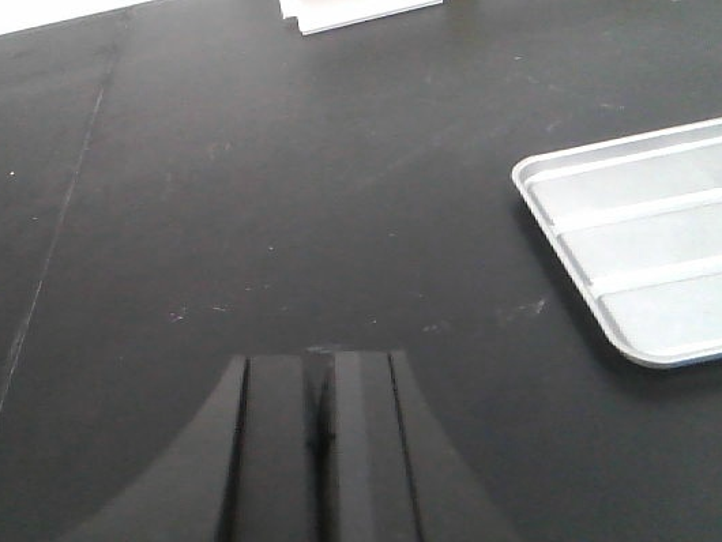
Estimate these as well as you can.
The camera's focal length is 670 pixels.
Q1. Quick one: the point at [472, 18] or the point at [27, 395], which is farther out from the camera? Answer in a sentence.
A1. The point at [472, 18] is deeper.

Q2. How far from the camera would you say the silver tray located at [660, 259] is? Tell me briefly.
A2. Around 0.303 m.

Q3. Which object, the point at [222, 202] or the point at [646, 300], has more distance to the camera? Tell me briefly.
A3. Farther: the point at [222, 202]

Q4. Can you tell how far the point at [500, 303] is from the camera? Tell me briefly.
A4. 0.301 m from the camera.

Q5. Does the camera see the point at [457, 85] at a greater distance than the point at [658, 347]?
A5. yes

